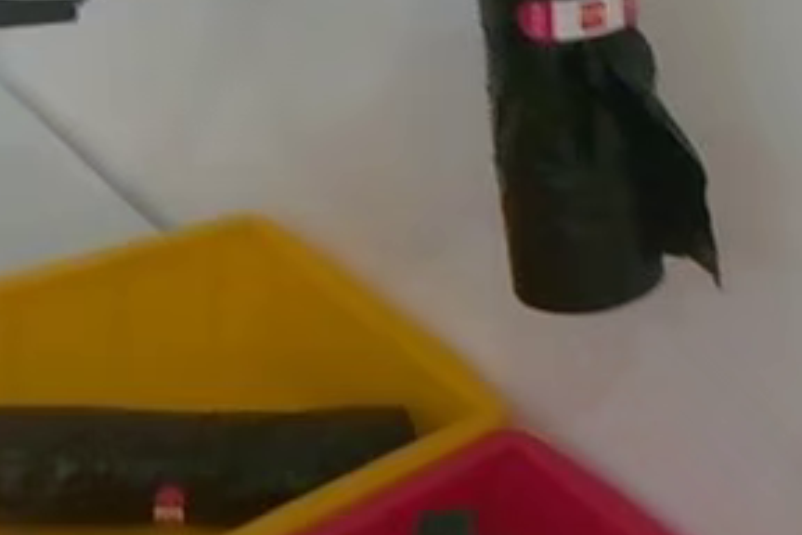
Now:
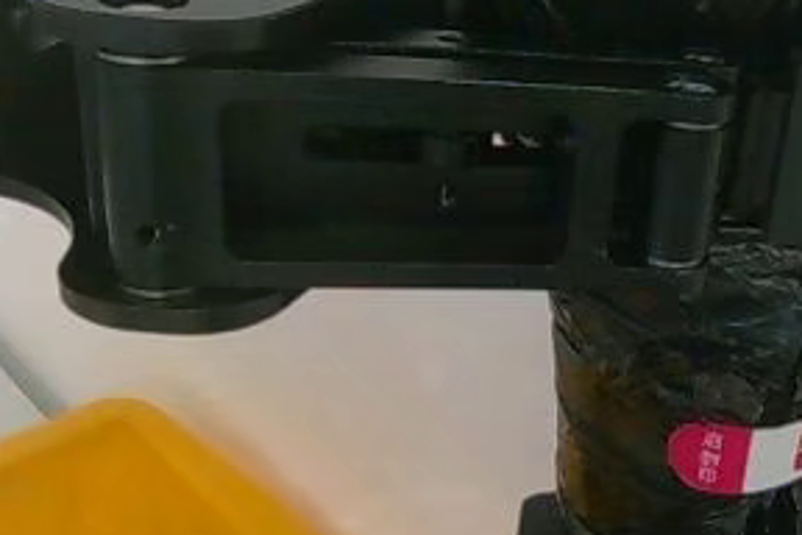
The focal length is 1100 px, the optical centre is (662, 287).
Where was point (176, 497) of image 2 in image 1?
[287, 273]
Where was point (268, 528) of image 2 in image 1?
[348, 288]
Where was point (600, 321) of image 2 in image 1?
out of view
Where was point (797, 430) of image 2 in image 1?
[578, 5]
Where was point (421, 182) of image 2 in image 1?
out of view
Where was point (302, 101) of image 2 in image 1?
out of view
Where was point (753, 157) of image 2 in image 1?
out of view
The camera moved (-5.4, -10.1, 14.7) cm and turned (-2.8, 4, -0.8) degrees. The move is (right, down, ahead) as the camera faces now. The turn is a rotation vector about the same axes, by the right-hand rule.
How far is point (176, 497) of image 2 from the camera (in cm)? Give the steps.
Same point in image 1: (287, 273)
Lens distortion: small
With the camera's turn undone = (287, 273) rotated by (2.8, -4, 0.8) degrees = (199, 212)
Shift in y = 212 - 497 = -285 px
Pixels from centre = 212 - 287 = -75 px
Depth = (focal length * move down - pixels from centre * move ahead) / shift = (1100 * (-10.1) - (-75) * 14.7) / (-285) = (-11110 - (-1102.5)) / (-285) = -10007.5 / (-285) = 35.1 cm
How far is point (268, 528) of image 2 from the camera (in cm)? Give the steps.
Same point in image 1: (348, 288)
Lens distortion: small
With the camera's turn undone = (348, 288) rotated by (2.8, -4, 0.8) degrees = (263, 229)
Shift in y = 229 - 528 = -299 px
Pixels from centre = 229 - 287 = -58 px
Depth = (focal length * move down - pixels from centre * move ahead) / shift = (1100 * (-10.1) - (-58) * 14.7) / (-299) = (-11110 - (-852.6)) / (-299) = -10257.4 / (-299) = 34.3 cm
